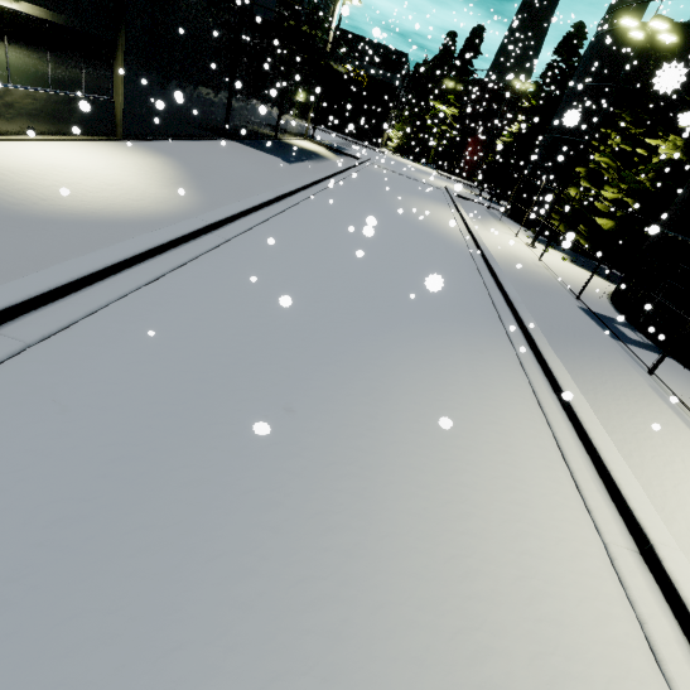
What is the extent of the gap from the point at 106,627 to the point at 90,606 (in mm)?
181

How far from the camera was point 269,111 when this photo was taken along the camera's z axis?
984 inches

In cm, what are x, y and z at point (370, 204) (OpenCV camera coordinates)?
(115, -618, 1806)

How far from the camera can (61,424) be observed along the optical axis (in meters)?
3.63

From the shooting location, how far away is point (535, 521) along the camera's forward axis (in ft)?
14.1

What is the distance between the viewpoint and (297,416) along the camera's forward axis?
4631 millimetres

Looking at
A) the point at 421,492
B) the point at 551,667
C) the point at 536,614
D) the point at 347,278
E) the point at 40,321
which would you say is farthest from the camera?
the point at 347,278

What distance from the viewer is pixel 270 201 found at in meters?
12.1

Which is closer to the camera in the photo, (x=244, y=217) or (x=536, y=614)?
(x=536, y=614)

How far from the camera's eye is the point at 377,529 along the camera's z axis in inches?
143

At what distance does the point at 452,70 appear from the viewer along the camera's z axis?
53486 mm

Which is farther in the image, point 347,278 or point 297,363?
point 347,278

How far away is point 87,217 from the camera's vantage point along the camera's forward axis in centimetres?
818

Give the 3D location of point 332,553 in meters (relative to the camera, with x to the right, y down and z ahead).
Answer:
(-0.10, 1.73, 3.31)

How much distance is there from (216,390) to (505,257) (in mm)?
16074

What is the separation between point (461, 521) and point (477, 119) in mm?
64121

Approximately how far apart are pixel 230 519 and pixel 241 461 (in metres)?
0.64

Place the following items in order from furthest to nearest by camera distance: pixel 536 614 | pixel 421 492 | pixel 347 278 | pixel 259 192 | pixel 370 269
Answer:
pixel 259 192 → pixel 370 269 → pixel 347 278 → pixel 421 492 → pixel 536 614

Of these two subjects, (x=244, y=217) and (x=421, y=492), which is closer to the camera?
(x=421, y=492)

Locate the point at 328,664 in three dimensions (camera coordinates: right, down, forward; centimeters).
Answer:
(-11, 213, 263)

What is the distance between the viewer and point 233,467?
3.77m

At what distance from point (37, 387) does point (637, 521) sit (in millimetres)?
6486

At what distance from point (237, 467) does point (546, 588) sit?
308 cm
